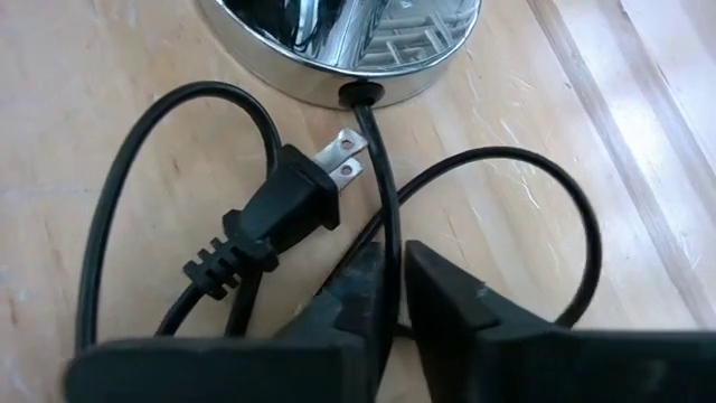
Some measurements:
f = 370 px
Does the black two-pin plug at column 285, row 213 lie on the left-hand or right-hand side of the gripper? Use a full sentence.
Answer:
In the photo, the black two-pin plug at column 285, row 213 is found to the left of the gripper.
